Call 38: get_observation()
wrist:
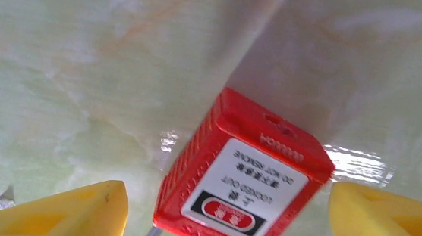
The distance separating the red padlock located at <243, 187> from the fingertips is 0.010 meters.
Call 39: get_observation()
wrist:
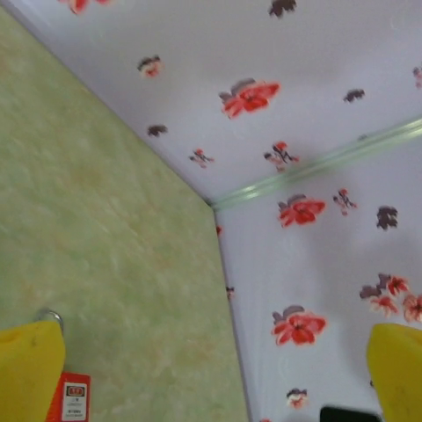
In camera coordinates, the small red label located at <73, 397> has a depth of 0.308 meters.
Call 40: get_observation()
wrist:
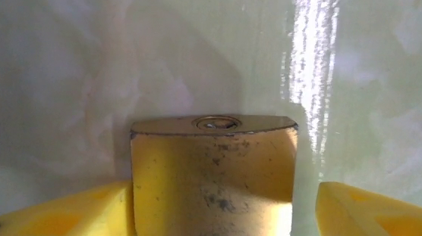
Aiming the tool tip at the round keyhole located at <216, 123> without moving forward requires 0.003 meters to the left and 0.019 meters up.
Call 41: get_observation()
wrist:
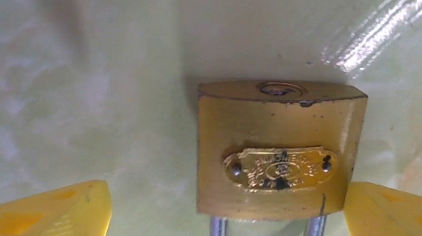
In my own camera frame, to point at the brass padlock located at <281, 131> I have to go up.
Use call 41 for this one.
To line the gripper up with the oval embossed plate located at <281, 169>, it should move 0.015 meters to the right and 0.012 meters up.
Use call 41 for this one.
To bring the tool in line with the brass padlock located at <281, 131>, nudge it right.
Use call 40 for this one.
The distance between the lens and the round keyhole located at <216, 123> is 0.088 meters.
